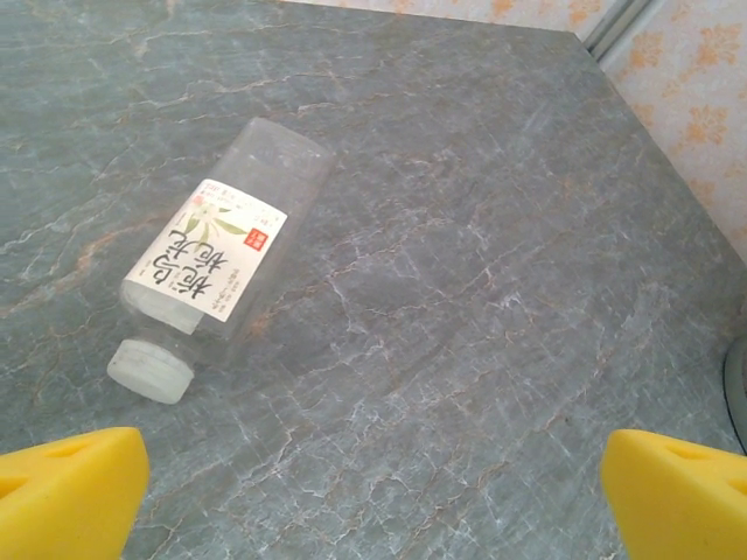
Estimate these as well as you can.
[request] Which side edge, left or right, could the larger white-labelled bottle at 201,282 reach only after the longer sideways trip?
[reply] right
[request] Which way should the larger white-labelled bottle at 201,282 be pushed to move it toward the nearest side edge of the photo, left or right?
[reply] left
